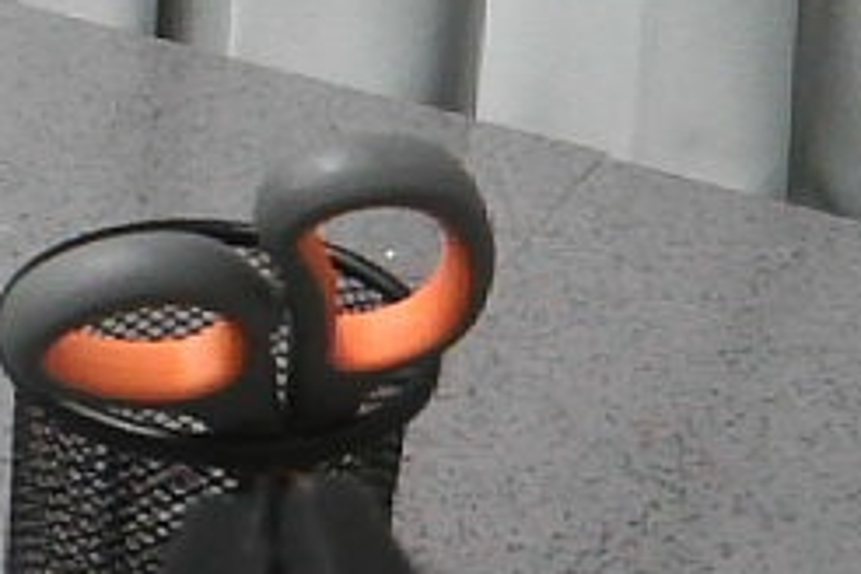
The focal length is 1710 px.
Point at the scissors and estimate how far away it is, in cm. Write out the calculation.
Position in the image: (110, 299)
Opposite edges: (44, 395), (489, 225)
Span in pixels = sqrt((489 - 44)^2 + (395 - 225)^2) = 476 px
True span ≈ 7.3 cm
Depth = focal length * true span / span in pixels = 1710 * 7.3 / 476 = 26.2 cm
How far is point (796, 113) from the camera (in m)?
0.69
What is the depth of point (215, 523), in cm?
10.6
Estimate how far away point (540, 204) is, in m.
0.64
